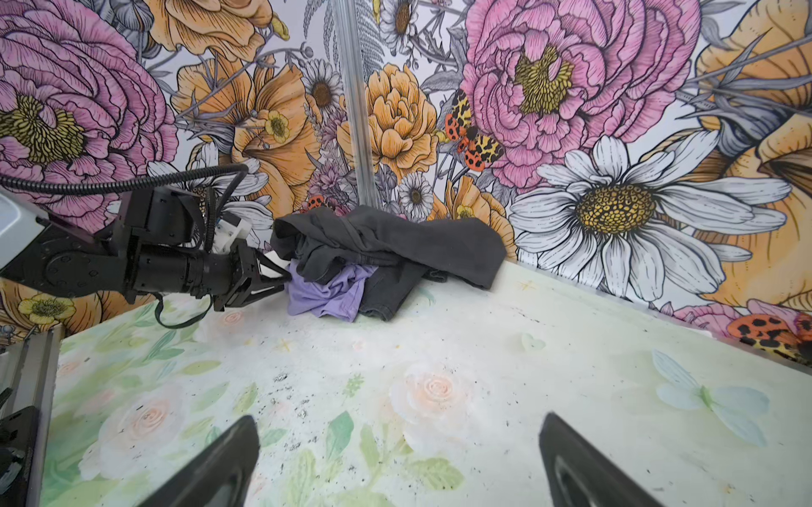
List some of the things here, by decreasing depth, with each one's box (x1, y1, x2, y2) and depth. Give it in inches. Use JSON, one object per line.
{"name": "dark gray cloth", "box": [270, 206, 506, 320], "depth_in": 19.4}
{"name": "purple cloth", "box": [285, 260, 377, 322], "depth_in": 19.0}

